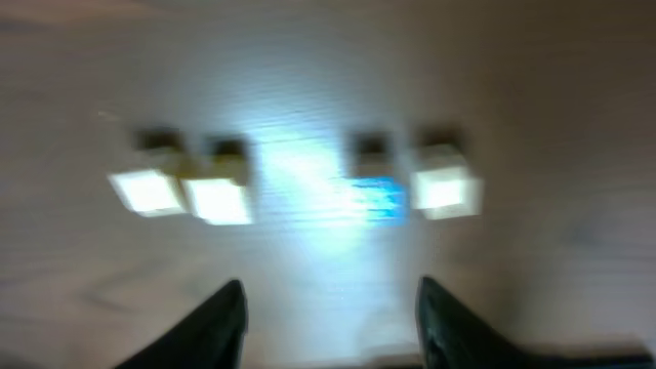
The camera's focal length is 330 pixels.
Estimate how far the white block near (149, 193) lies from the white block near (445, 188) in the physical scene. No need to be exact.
It's about 19 cm.
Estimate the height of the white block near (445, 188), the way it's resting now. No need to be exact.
It's 3 cm tall.
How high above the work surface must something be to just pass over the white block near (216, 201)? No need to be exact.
Its top is 3 cm up.
